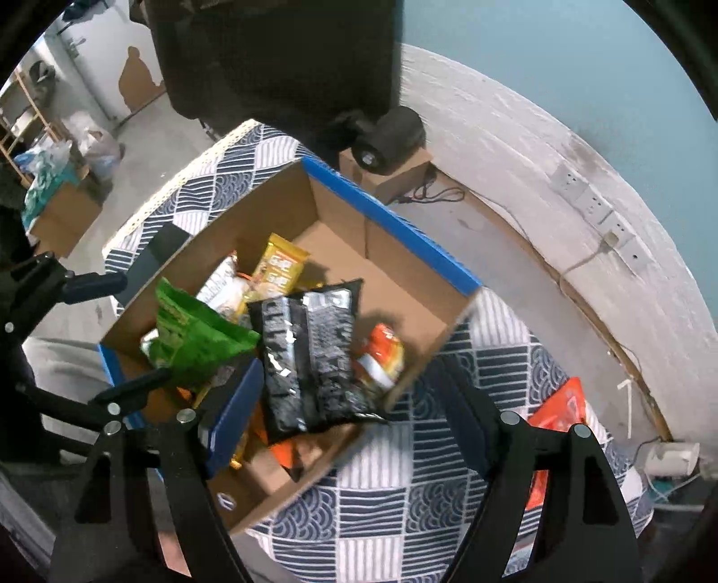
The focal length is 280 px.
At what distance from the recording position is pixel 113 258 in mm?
362

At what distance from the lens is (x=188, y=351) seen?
170mm

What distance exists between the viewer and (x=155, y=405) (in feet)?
0.726

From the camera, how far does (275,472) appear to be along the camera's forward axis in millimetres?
246

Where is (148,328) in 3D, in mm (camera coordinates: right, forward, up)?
(-221, 249, -43)

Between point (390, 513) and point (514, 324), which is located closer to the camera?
point (390, 513)

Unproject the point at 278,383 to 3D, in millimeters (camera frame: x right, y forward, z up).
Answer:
(-46, 173, -62)

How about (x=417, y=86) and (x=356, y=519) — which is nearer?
(x=356, y=519)

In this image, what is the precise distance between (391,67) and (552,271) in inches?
29.82

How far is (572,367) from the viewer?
1.954 ft

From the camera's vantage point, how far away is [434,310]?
11.59 inches

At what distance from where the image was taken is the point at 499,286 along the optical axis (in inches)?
27.83

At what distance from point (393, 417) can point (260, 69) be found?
620mm

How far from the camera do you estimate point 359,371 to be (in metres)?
0.199

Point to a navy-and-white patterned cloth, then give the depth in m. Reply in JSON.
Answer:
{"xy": [395, 507], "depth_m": 0.225}

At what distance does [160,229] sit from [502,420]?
50.4 centimetres

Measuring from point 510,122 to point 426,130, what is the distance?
293mm
